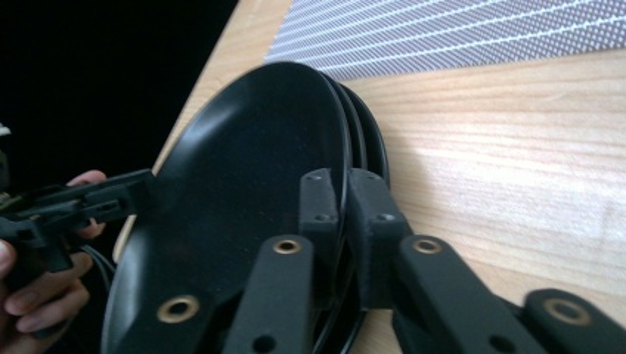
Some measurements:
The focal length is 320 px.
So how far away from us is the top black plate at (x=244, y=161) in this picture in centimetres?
The estimated depth of the top black plate at (x=244, y=161) from the camera is 22.3 cm.
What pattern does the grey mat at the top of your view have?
Woven texture with pale stripes
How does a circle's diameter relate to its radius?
The diameter is twice as long as the radius.
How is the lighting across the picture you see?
The tabletop on the right is brightly lit, while the upper left is almost completely black.
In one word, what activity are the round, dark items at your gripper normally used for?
Eating
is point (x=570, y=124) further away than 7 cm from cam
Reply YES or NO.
YES
